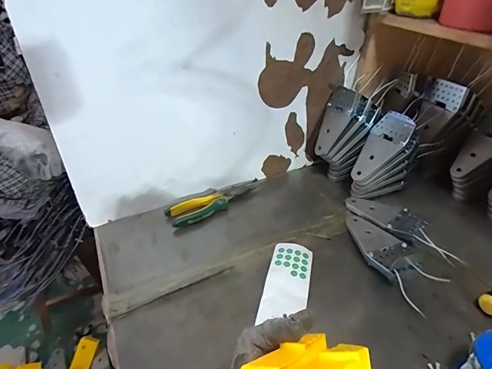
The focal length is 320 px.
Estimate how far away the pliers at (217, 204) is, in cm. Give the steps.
Edges: (165, 216), (258, 185)
Physical size parallel to the image plane ≈ 18.2 cm
Size in the image = √((258 − 165)² + (216 − 185)²) = 98 px
Distance = focal length × physical size ÷ size in the image = 320 × 18.2 ÷ 98 = 59.4 cm
